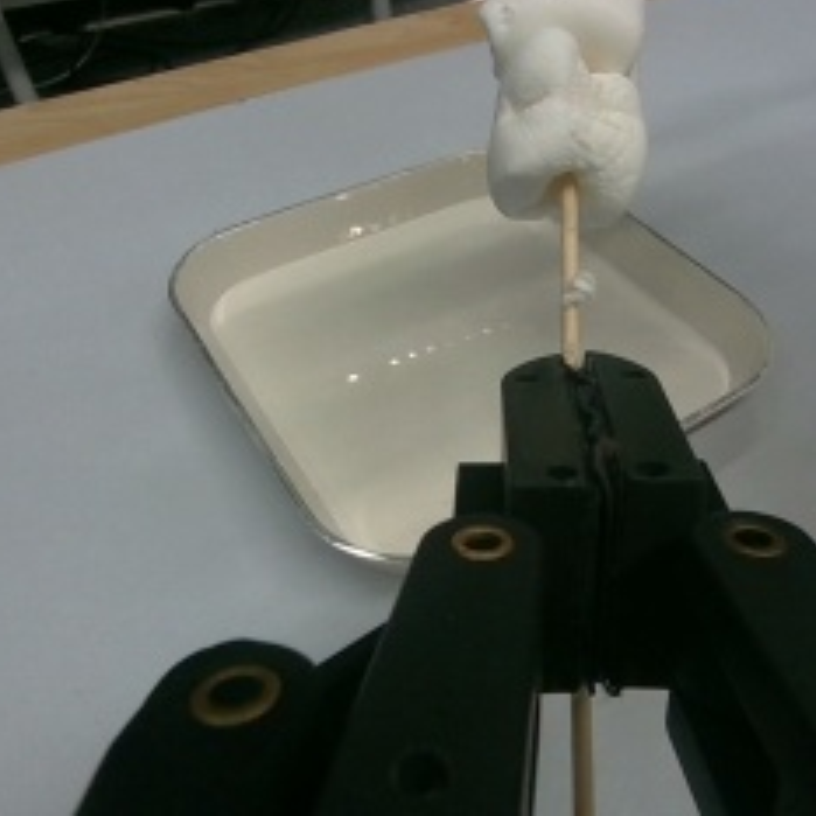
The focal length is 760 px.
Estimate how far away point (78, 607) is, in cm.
18.5
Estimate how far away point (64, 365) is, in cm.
24.1
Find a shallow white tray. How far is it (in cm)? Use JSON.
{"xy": [362, 302], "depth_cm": 26.2}
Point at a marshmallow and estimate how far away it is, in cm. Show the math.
Pixel: (565, 19)
Edge pixels: (497, 102), (634, 99)
Size in the image = sqrt((634 - 497)**2 + (102 - 99)**2) = 137 px
Physical size ~ 2.8 cm
Distance from the camera = focal length * physical size / size in the image = 760 * 2.8 / 137 = 15.5 cm
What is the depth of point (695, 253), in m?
0.289
